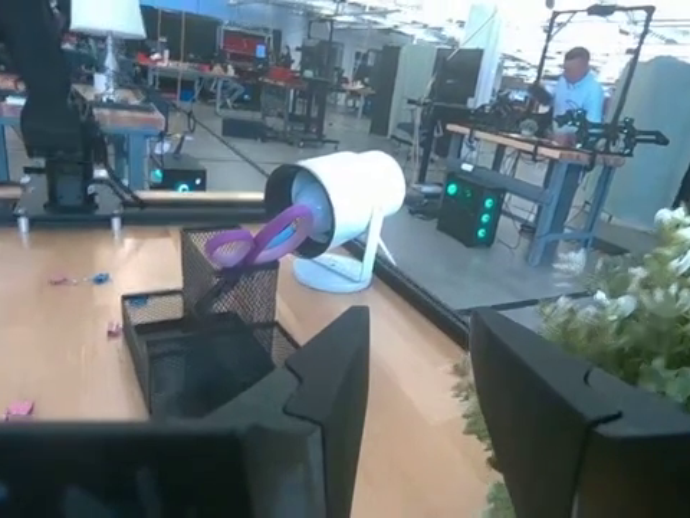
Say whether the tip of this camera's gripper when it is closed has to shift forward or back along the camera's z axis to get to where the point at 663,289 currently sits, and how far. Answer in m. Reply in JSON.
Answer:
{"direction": "forward", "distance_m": 0.037}

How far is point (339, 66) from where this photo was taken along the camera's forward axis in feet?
14.209

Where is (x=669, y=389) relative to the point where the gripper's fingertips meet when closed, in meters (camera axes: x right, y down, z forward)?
(0.079, 0.020, 0.023)

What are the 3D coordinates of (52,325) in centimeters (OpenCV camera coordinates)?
(-26.6, 6.1, 43.9)

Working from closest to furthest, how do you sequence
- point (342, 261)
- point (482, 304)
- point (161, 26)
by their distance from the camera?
1. point (342, 261)
2. point (482, 304)
3. point (161, 26)

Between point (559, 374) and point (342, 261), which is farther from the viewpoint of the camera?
point (342, 261)

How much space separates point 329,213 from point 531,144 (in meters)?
2.796

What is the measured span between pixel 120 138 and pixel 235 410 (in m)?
2.080

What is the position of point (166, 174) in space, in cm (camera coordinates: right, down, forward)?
(-97.2, -45.9, 260.2)

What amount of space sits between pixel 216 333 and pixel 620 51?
3837 mm

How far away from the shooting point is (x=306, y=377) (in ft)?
0.229

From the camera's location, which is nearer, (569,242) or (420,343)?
(420,343)

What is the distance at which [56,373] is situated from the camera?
377mm

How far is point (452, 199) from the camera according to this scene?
3817mm

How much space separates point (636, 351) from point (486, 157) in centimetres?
404.6

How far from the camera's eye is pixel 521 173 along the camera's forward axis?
3665 mm

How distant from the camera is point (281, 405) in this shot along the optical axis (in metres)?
0.062

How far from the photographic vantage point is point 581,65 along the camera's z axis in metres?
3.023

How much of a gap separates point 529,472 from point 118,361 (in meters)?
0.397

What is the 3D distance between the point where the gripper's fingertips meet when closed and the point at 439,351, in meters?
0.384

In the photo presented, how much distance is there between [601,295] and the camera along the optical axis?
154 mm

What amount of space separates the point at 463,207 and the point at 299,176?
3370 millimetres

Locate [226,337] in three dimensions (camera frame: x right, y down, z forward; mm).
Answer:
(-94, 63, 377)

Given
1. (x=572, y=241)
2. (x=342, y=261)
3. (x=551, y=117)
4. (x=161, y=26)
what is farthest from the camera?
(x=161, y=26)

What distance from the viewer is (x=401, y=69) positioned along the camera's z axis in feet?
13.800

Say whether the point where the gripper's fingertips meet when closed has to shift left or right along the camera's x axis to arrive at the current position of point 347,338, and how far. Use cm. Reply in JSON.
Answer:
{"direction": "left", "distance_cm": 1.7}

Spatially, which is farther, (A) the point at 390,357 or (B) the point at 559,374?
(A) the point at 390,357
